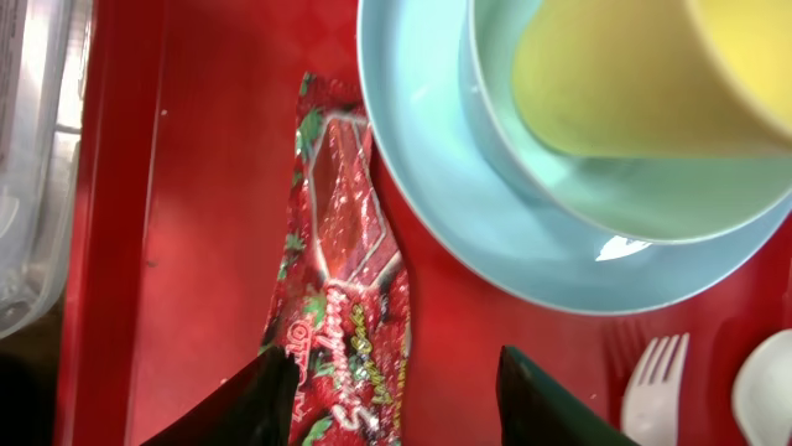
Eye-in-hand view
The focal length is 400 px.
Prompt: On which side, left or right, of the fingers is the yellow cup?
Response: right

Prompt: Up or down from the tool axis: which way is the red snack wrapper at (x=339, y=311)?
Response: down

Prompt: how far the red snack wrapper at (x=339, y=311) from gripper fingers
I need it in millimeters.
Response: 56

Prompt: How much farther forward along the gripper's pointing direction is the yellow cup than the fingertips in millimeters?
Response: 13

